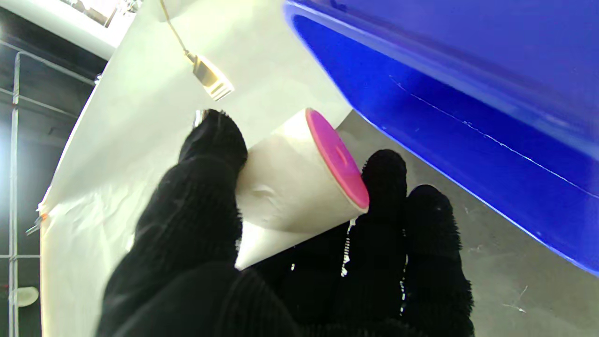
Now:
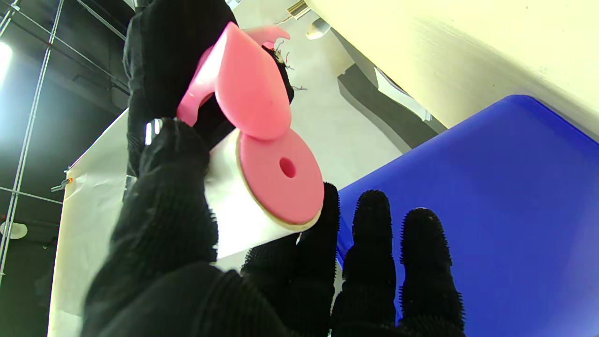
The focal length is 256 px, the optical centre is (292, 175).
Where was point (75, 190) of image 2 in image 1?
[50, 224]
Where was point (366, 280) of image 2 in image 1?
on the gripper
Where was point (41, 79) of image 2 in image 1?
[14, 141]
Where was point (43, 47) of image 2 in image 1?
[9, 109]
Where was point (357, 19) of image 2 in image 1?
out of view
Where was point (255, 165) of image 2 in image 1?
moved
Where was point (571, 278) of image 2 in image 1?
out of view
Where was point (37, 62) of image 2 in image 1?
[5, 124]
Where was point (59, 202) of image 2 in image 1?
hidden
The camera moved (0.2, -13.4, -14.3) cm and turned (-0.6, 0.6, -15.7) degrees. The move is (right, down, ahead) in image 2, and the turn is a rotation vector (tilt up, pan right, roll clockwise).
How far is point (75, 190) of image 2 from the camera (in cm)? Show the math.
Match in image 1: (50, 224)
Lens distortion: small
With the camera's turn undone = (50, 224) rotated by (0.6, -0.6, 15.7) degrees = (41, 153)
Disparity in y = 153 - 190 = -37 px
Pixels from centre = 153 - 175 = -22 px
Depth = (focal length × move down - pixels from centre × move ahead) / disparity = (256 × (-13.4) - (-22) × (-14.3)) / (-37) = (-3430.4 - 314.6) / (-37) = -3745 / (-37) = 101.2 cm
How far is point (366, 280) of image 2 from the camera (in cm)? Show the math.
Match in image 1: it moves with the camera, so can't triangulate
Estimated depth ≈ 11.3 cm
